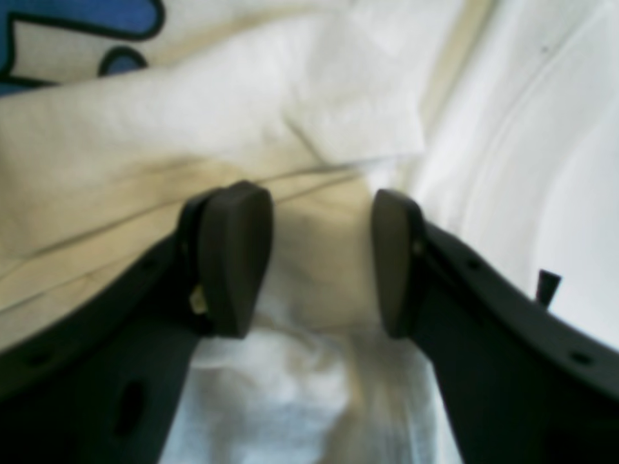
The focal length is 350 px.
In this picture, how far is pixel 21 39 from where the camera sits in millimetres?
141

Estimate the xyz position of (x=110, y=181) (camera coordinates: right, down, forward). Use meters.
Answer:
(-0.078, -0.020, 0.139)

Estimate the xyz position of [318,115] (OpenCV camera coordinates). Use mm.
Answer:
(4, -46, 139)

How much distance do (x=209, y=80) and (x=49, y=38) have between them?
6.9 cm

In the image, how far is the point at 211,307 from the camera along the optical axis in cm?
8.9

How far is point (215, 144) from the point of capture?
0.14m

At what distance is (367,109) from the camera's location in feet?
0.45

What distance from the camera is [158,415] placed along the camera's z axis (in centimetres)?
8.3

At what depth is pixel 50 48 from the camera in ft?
0.46

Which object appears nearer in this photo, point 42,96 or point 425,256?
point 425,256

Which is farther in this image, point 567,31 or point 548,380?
point 567,31

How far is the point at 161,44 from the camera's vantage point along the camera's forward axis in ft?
0.46

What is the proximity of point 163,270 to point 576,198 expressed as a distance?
16.6cm

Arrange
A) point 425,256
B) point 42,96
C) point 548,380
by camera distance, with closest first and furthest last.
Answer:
point 548,380
point 425,256
point 42,96

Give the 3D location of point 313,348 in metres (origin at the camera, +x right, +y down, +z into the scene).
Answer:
(0.001, 0.048, 0.147)

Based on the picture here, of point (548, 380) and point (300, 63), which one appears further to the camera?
point (300, 63)

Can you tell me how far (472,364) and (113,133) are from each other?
0.14 m

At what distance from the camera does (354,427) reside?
147 millimetres

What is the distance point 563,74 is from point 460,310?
0.420ft

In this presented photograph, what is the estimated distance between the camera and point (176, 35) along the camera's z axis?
14.1cm

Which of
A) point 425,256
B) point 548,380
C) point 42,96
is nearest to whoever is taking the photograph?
point 548,380

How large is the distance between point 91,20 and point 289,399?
171 millimetres

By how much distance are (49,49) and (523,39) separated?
0.19 m
